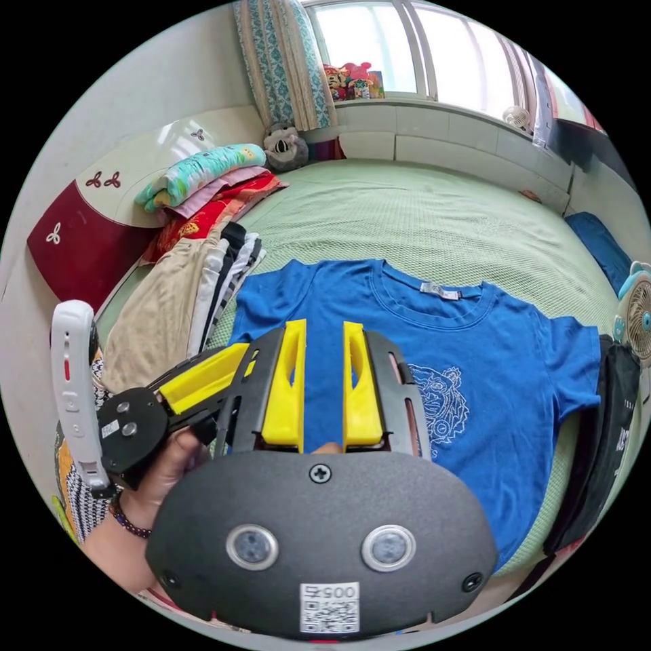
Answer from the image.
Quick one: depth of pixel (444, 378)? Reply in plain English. Looks like 20.5 cm.
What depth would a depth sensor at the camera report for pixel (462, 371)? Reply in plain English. I'd say 20.2 cm.
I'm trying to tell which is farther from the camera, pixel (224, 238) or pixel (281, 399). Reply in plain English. Probably pixel (224, 238).
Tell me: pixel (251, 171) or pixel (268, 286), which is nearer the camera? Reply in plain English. Pixel (268, 286) is closer.
